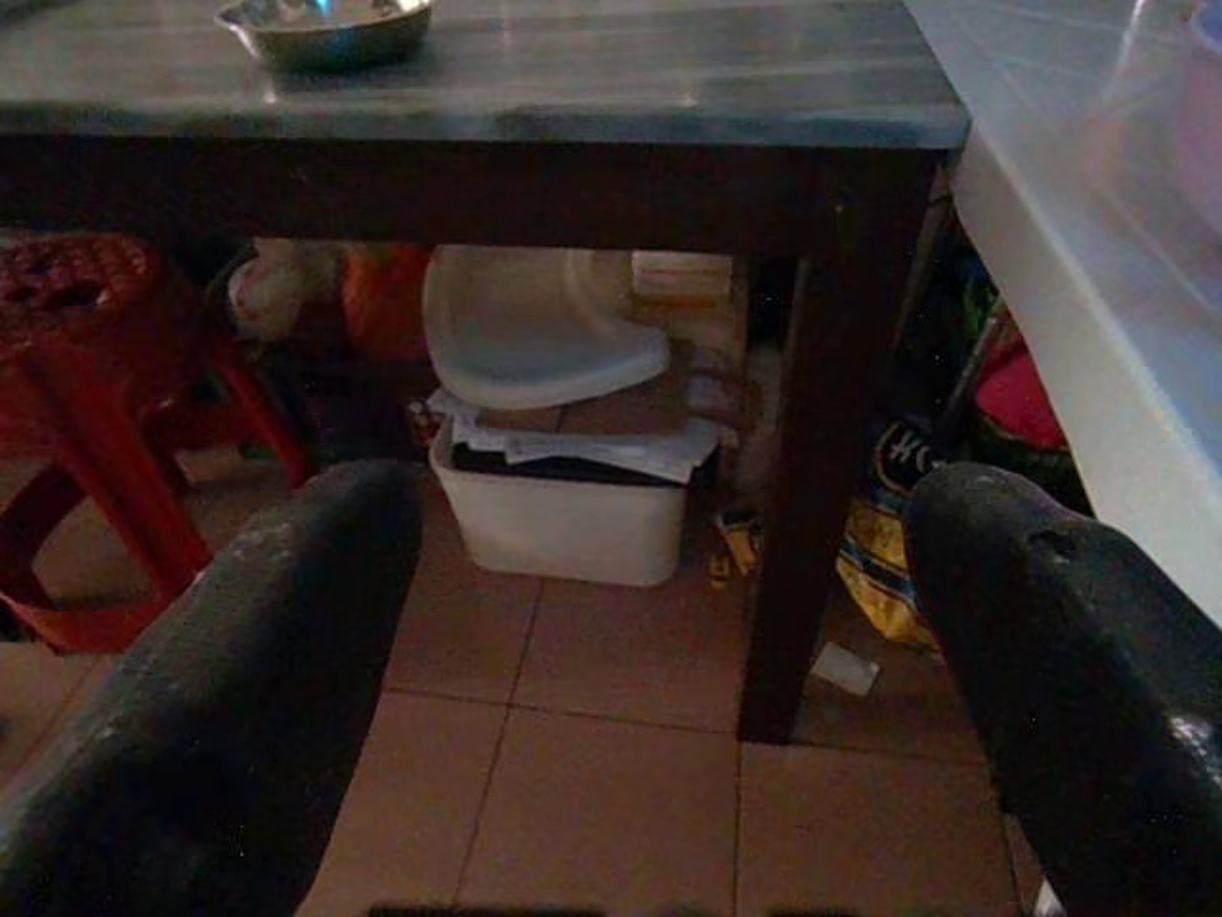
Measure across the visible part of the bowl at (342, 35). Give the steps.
Actual size ≈ 10.7 cm
Edge pixels: (237, 35), (422, 35)
Apparent size = 422 - 237 = 185 px
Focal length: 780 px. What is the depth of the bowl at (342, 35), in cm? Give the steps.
Depth = focal length × actual size / apparent size = 780 × 10.7 / 185 = 45.1 cm
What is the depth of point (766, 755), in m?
0.853
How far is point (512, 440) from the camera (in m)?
0.876
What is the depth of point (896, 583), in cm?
82.3
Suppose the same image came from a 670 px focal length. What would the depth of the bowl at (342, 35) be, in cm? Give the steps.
Depth = focal length × actual size / apparent size = 670 × 10.7 / 185 = 38.8 cm
